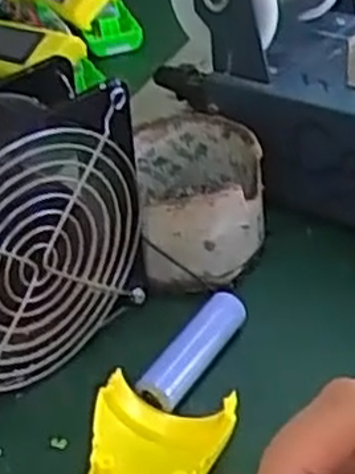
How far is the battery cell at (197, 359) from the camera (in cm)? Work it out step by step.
Edge pixels: (238, 298), (150, 402)
Real size ≈ 5.9 cm
Size in pixels = √((238 - 150)² + (402 - 298)²) = 136 px
Focal length ≈ 900 px
Distance = focal length × real size / size in pixels = 900 × 5.9 / 136 = 39.0 cm
